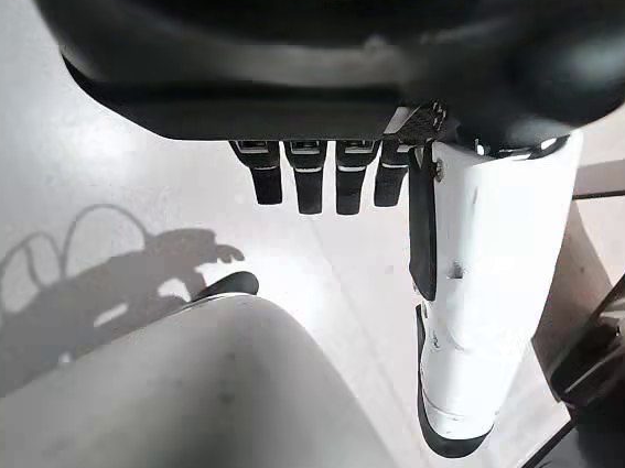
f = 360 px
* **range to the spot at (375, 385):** 67.5 centimeters.
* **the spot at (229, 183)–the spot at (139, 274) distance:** 19.5 centimeters.
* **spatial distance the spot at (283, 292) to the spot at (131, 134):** 34.3 centimeters.
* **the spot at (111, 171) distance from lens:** 54.6 centimeters.
